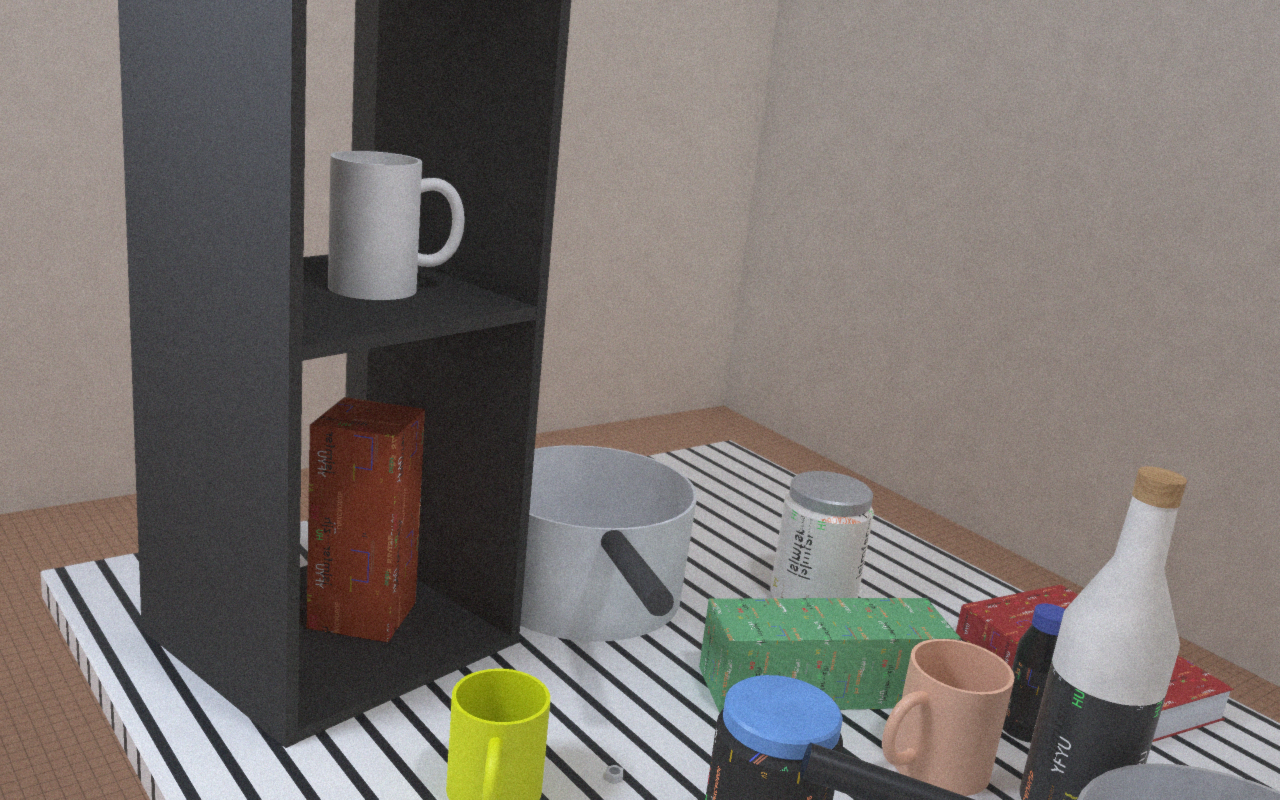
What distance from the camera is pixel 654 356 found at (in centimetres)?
436.2

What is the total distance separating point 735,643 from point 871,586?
0.320 meters

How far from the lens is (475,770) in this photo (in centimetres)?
81.7

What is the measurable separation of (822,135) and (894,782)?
359.4 centimetres

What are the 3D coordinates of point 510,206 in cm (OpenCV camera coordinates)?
(-10.5, -15.7, 94.6)

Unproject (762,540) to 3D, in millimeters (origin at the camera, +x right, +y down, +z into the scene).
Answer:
(138, 158, 1315)

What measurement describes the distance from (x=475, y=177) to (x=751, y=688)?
0.470 m

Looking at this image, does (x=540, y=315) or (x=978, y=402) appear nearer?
(x=540, y=315)

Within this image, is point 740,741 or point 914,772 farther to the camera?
point 914,772

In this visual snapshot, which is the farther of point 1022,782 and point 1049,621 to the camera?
point 1049,621

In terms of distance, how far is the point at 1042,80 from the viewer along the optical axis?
3.354 m

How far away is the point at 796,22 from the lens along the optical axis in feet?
13.474

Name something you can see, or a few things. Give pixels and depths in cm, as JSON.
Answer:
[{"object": "mug", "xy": [948, 717], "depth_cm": 89.0}, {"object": "nut", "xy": [614, 774], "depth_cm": 88.0}]

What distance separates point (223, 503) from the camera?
2.869ft

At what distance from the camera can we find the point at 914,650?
0.932 metres

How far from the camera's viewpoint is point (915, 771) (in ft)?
3.007

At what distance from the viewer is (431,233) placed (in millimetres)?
1017

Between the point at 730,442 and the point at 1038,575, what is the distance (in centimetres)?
220.6
